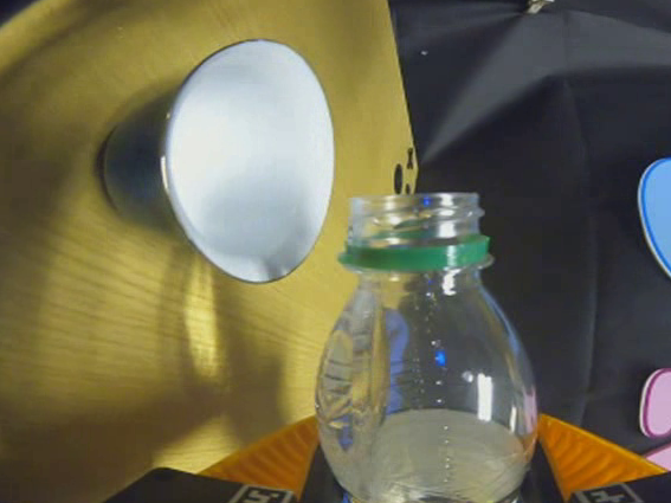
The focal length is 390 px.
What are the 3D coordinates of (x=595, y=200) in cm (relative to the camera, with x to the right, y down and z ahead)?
(39.2, -10.4, 50.0)

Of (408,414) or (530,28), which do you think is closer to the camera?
(408,414)

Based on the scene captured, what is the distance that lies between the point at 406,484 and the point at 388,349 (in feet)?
0.138

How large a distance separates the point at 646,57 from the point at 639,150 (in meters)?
0.247

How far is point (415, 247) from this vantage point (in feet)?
0.276

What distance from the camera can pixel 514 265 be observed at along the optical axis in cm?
53.4

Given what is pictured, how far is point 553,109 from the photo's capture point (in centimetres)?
57.6

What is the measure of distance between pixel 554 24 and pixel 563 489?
2.522 ft

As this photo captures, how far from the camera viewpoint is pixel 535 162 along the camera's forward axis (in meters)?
0.590

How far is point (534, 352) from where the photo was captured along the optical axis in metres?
0.441

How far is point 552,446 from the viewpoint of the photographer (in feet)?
0.295

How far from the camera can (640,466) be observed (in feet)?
0.218

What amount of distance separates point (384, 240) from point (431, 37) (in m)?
0.622

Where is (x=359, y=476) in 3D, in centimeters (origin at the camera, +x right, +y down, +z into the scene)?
(0.3, 6.7, 8.8)

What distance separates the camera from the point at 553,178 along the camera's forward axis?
0.570m

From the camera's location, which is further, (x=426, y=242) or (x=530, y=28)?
(x=530, y=28)

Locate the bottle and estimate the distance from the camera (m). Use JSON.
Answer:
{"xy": [426, 394], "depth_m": 0.083}

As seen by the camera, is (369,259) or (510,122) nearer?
(369,259)
